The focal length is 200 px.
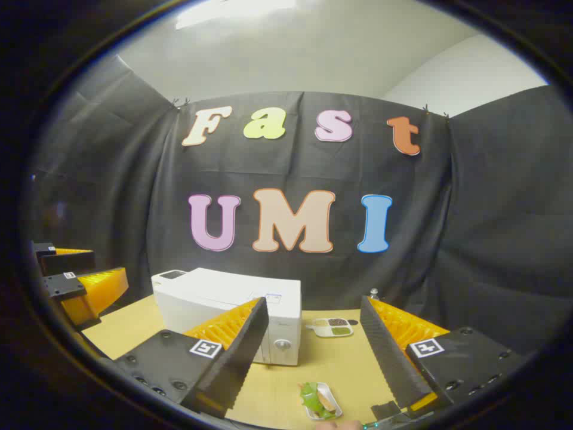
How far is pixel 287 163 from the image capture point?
3.003 ft

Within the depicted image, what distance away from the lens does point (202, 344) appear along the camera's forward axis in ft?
0.229

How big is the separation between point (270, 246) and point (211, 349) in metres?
0.834

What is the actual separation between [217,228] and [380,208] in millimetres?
817

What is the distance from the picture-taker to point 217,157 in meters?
0.954

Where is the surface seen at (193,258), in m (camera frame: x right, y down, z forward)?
(-0.503, 0.253, 0.923)

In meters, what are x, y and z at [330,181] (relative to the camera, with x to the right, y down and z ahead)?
(0.210, -0.185, 0.892)

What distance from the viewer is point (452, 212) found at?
77.9 cm

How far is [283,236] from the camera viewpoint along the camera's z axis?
0.889m

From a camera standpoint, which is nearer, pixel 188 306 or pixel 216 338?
pixel 216 338

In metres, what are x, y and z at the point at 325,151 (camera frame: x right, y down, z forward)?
(0.188, -0.365, 0.908)

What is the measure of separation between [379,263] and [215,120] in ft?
4.239

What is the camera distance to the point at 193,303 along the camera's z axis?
1.402ft

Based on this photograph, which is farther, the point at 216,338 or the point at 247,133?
the point at 247,133

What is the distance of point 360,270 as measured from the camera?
854 mm

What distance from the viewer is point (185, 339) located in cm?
7.1

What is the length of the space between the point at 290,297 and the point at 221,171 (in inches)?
29.93

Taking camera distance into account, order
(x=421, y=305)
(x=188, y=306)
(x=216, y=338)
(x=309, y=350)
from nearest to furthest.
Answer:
(x=216, y=338) → (x=188, y=306) → (x=309, y=350) → (x=421, y=305)

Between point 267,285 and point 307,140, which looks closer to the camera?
point 267,285

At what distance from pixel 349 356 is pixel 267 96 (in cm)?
151.3

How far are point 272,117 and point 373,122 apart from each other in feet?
1.895

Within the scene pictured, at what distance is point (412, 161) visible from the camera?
87.0cm

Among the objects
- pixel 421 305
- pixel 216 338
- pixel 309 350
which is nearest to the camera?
pixel 216 338
